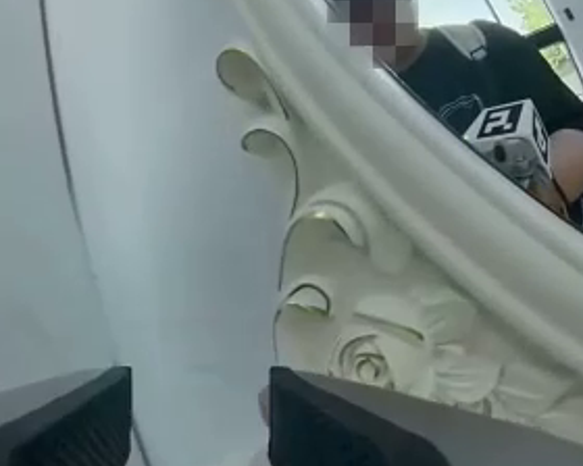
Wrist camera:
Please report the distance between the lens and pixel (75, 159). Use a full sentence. From the lens, pixel (75, 159) is about 53.6 cm away.
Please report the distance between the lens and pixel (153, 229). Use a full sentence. From the lens, pixel (153, 229) is about 39.9 cm away.
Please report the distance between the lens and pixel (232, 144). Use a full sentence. From the lens, pixel (232, 144) is about 28.8 cm away.
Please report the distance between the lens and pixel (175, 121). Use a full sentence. From the lens, pixel (175, 121) is about 32.9 cm away.
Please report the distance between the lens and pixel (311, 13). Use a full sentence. From the lens, pixel (311, 13) is about 16.5 cm away.
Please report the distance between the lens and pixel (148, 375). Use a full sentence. From the lens, pixel (148, 375) is about 49.9 cm away.
